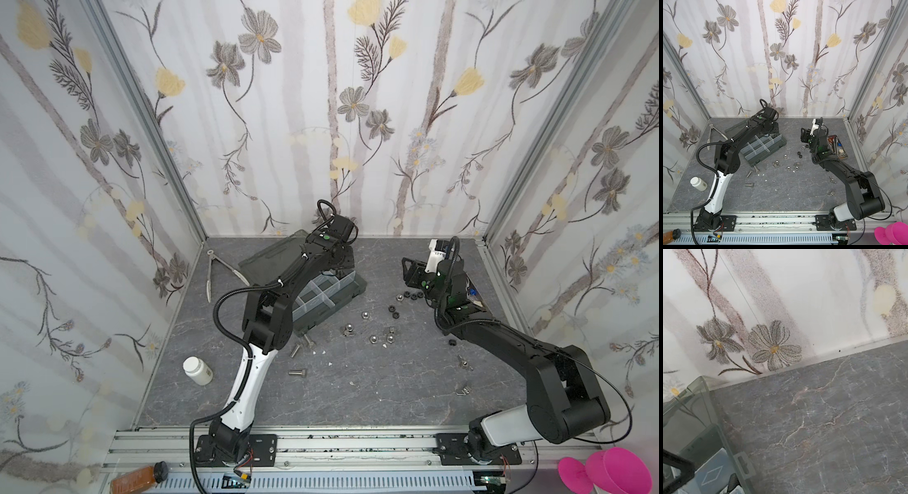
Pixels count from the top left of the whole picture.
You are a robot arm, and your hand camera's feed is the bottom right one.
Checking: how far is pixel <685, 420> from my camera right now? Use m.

0.526 m.

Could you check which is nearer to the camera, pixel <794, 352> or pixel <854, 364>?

Pixel <854, 364>.

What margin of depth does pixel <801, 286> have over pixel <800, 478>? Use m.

0.081 m.

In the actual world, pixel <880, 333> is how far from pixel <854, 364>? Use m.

0.075 m.

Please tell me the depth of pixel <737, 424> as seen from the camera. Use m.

0.457 m.

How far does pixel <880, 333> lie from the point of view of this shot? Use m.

0.453 m.

